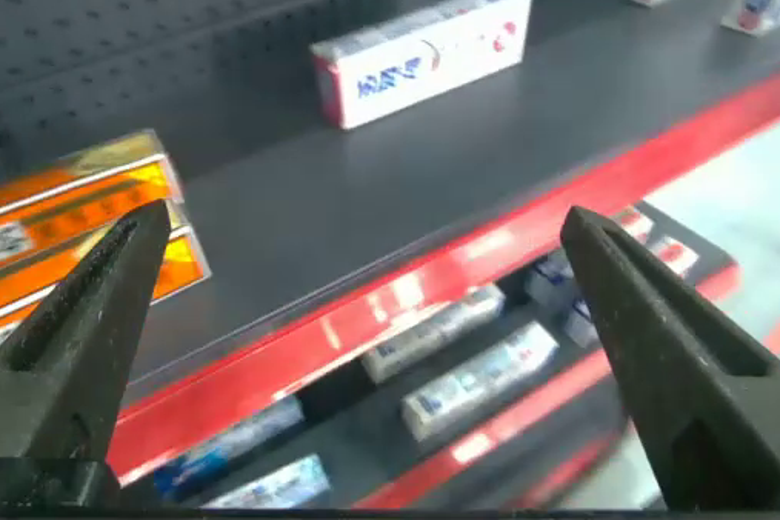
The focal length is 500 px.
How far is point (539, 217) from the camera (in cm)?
34.8
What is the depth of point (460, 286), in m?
0.34
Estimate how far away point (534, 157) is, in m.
0.37
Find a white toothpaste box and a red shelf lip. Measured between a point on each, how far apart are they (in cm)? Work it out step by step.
White toothpaste box: pixel (390, 65), depth ~ 39.4 cm
Red shelf lip: pixel (219, 396), depth ~ 28.1 cm
Difference across the image ~ 25.1 cm
Depth difference = 39.4 - 28.1 = 11.3 cm
Total distance = sqrt(difference across the image**2 + depth difference**2) = sqrt(25.1**2 + 11.3**2) = 27.5 cm
